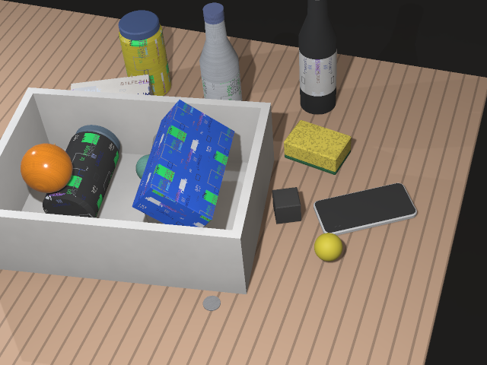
Q: How far is the cube near (287, 205) located from the ball near (328, 246)? [metres]
A: I get 0.094 m.
Q: The phone near (364, 209) is how far from the camera? [metres]
A: Roughly 1.218 m.
Q: What's the range from the camera to the coin near (211, 303)? [metres]
A: Close to 1.129 m.
Q: Depth-wise, which is further back, the cube near (287, 205) or pixel (479, 166)?
A: Looks like pixel (479, 166).
Q: What's the distance from my viewpoint to the ball near (328, 246)? [metres]
A: Estimated at 1.140 m.
Q: What distance separates pixel (281, 185) from the camera? [metres]
A: 1.274 m.
Q: Let me know the depth of pixel (453, 168). [metres]
A: Somewhere near 1.273 m.
Q: In this picture, how far from the camera is pixel (421, 259)? [metres]
A: Roughly 1.158 m from the viewpoint.
